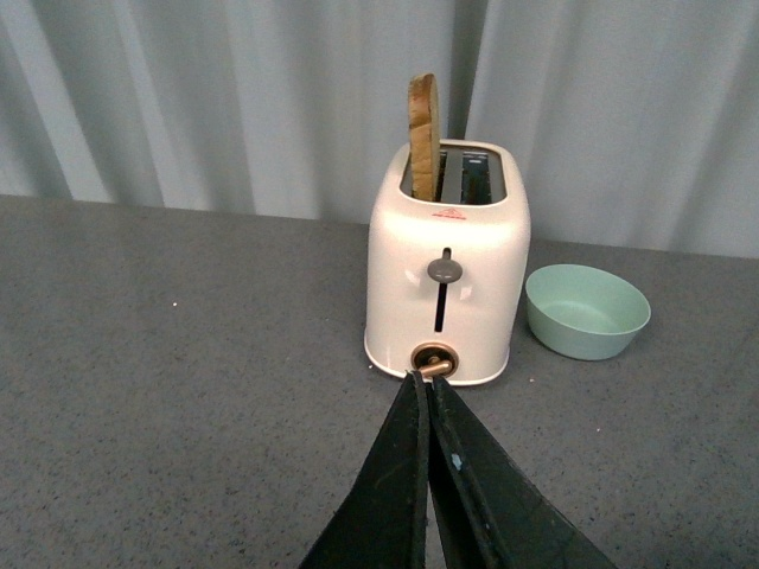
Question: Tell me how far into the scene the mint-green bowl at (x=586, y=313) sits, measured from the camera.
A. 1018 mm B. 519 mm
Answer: B.

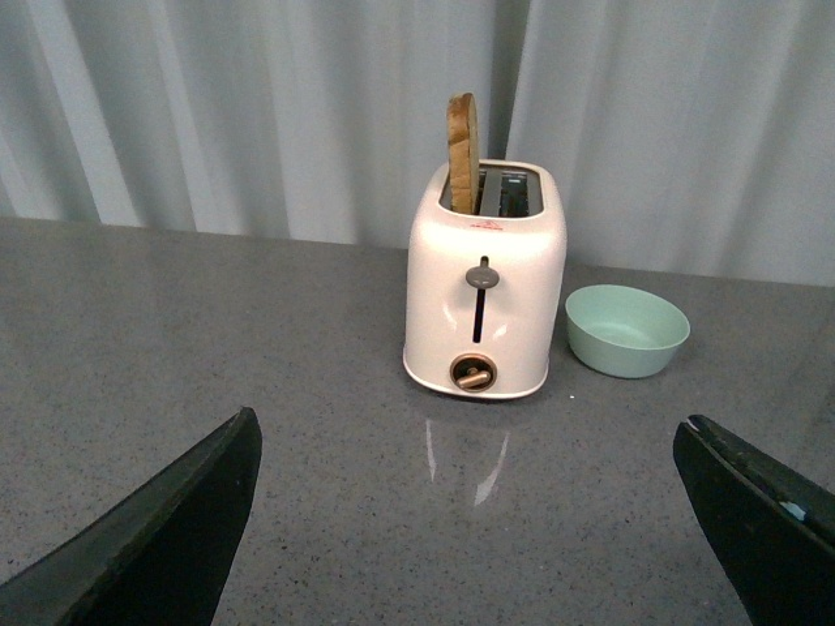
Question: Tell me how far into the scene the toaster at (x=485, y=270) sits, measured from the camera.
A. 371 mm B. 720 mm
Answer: A.

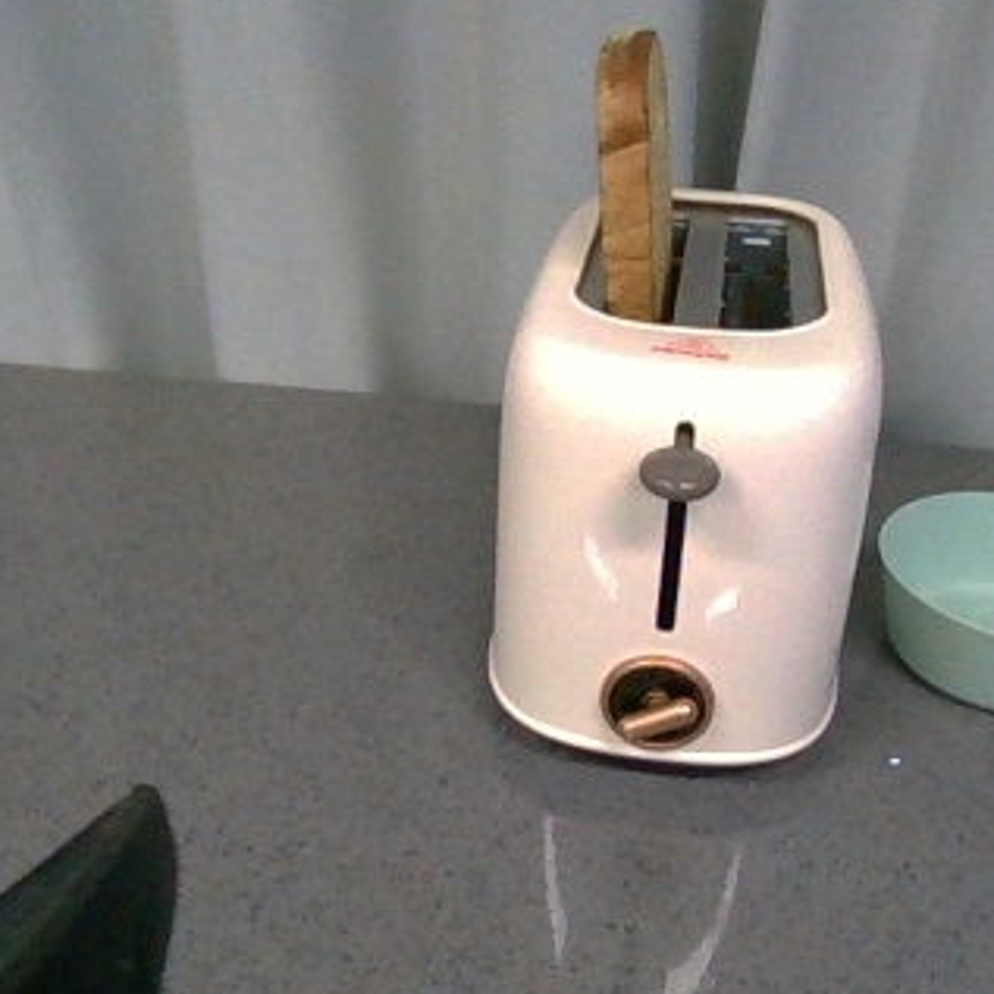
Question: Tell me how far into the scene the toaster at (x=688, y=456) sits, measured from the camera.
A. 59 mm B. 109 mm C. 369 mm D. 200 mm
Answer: C.

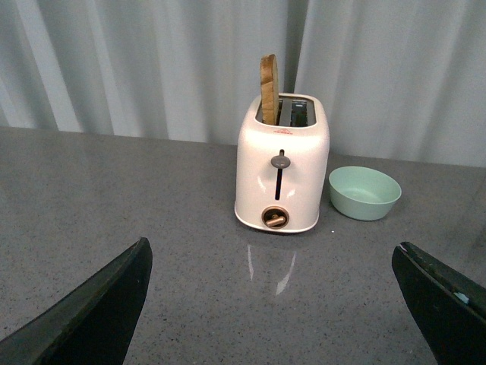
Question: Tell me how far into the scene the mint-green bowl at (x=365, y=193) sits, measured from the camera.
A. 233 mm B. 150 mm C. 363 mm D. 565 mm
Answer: D.

